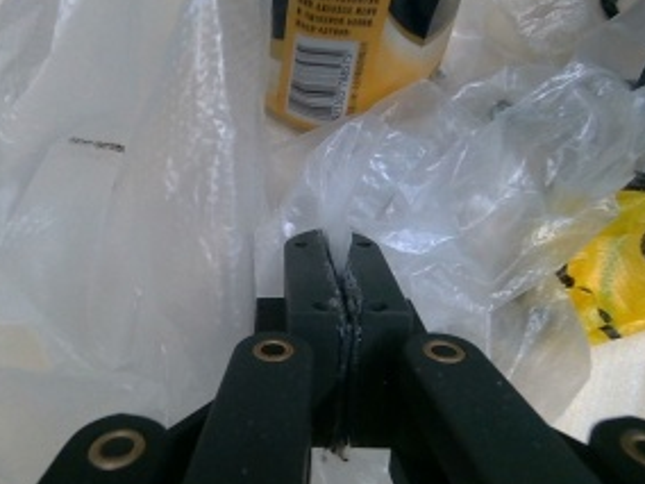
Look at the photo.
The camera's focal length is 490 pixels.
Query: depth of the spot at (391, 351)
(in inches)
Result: 3.0 in
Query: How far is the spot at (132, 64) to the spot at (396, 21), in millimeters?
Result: 91 mm
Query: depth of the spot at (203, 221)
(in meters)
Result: 0.109 m
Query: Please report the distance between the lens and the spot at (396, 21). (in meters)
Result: 0.108 m
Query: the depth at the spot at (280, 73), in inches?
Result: 4.4 in
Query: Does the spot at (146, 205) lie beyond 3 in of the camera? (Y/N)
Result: Y
